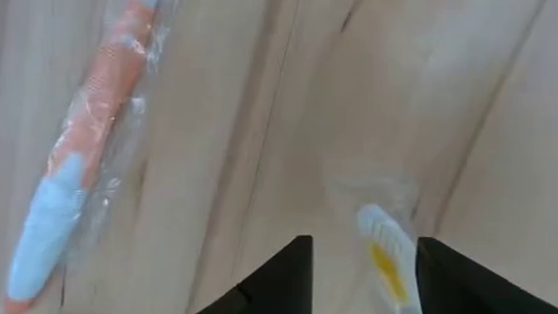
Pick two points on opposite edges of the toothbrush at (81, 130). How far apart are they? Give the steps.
Actual size ≈ 1.4 cm
Endpoints: (65, 124), (105, 141)
Size in the image = sqrt((105 - 65)^2 + (141 - 124)^2) = 43 px
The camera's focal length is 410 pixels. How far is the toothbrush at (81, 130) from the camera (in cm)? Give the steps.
Depth = focal length * actual size / size in the image = 410 * 1.4 / 43 = 13.3 cm
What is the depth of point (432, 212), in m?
0.131
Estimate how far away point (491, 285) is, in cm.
7.5
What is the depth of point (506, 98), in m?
0.122
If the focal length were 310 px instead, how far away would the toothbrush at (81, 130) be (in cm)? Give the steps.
Depth = focal length * actual size / size in the image = 310 * 1.4 / 43 = 10.1 cm
